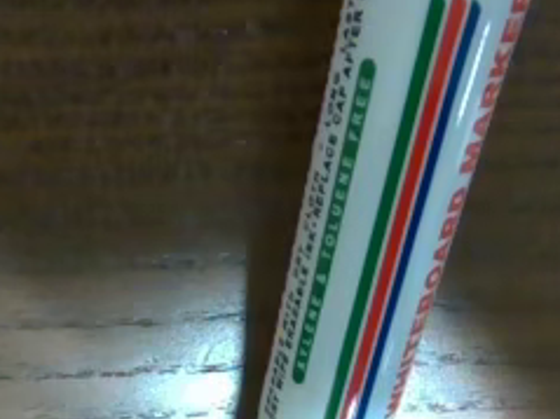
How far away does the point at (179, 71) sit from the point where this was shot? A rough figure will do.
8 cm.
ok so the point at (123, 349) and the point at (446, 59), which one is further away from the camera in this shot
The point at (123, 349).
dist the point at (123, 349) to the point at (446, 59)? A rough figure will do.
5 cm.
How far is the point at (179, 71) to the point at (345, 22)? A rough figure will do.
2 cm.
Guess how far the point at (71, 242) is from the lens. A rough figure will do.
8 cm.
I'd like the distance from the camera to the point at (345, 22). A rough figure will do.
7 cm.
